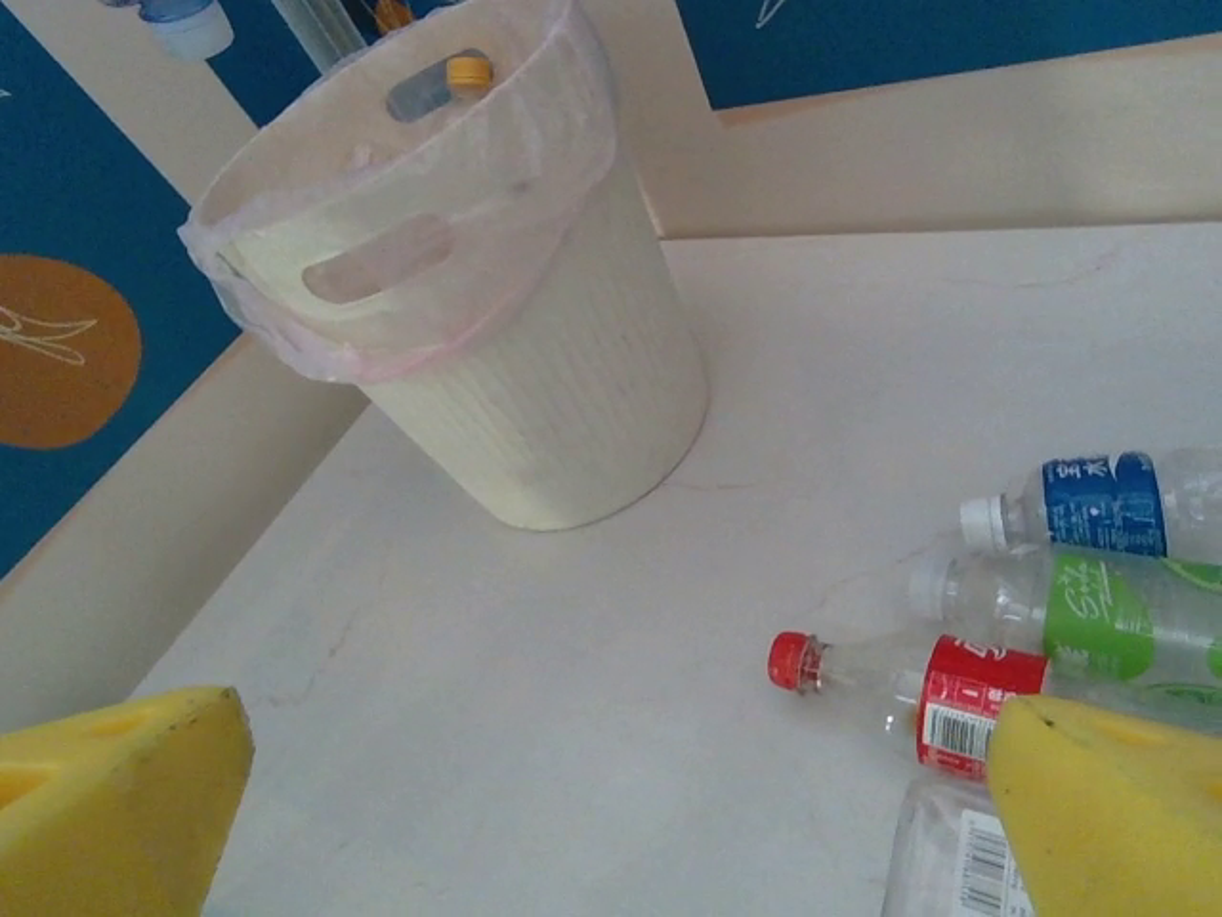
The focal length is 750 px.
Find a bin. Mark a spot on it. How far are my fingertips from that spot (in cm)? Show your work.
Where the fingertips would meet: pixel (618, 727), depth ~ 9.4 cm
Bin: pixel (516, 363), depth ~ 44.3 cm
Ahead = object depth - fingertip depth = 44.3 - 9.4 = 34.9 cm
Right of the fingertips ~ -5.5 cm
Down from the fingertips ~ -9.0 cm
Total distance = sqrt(ahead**2 + right**2 + down**2) = sqrt(34.9**2 + (-5.5)**2 + (-9.0)**2) = 36.5 cm
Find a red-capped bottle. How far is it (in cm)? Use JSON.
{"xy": [917, 692], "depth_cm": 34.3}
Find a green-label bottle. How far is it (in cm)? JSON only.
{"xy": [1089, 608], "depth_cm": 33.1}
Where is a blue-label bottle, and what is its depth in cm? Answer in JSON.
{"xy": [1098, 501], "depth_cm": 35.7}
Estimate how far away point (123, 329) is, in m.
0.674
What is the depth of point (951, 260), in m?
0.586
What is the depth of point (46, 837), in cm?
6.3
